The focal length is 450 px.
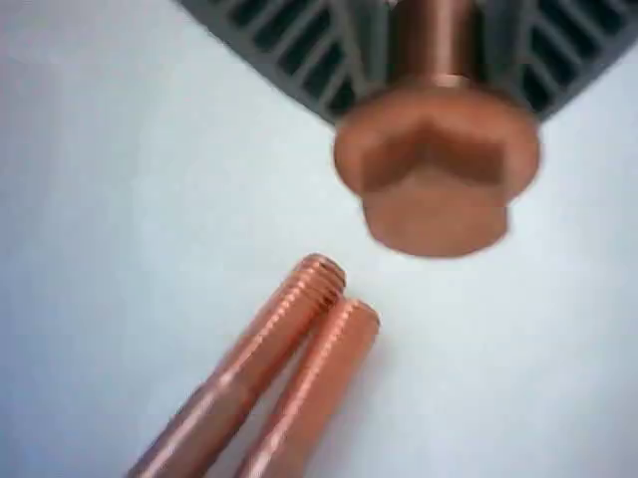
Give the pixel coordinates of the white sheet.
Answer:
[120, 149]

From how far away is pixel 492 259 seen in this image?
19.7 cm

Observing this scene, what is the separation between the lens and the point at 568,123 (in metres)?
0.172

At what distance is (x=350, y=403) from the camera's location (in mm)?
235
